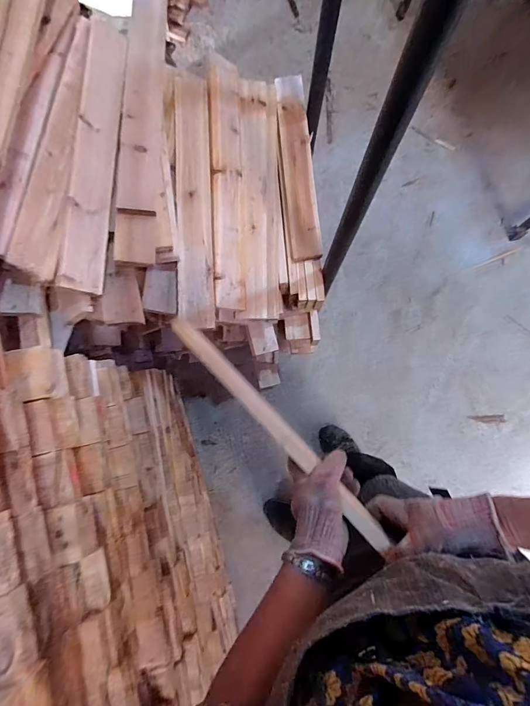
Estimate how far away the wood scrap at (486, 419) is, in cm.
127.2
